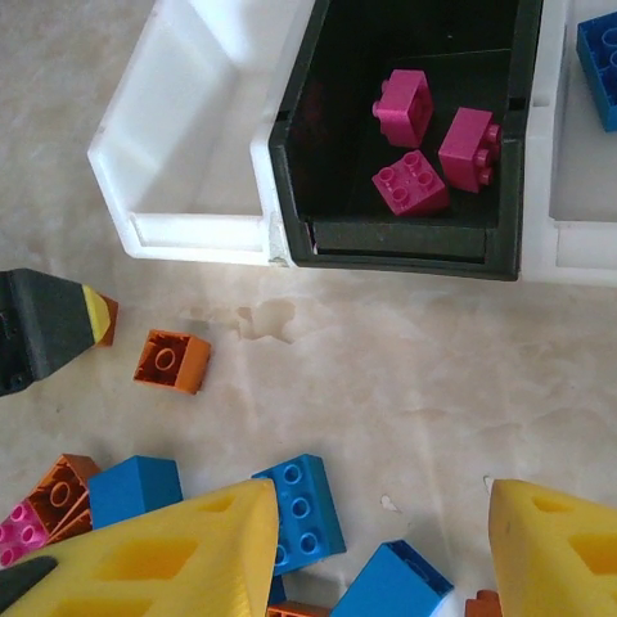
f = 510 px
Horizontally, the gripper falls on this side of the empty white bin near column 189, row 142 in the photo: right
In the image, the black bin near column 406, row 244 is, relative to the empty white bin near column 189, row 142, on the right.
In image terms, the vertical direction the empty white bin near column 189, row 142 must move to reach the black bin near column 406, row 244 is down.
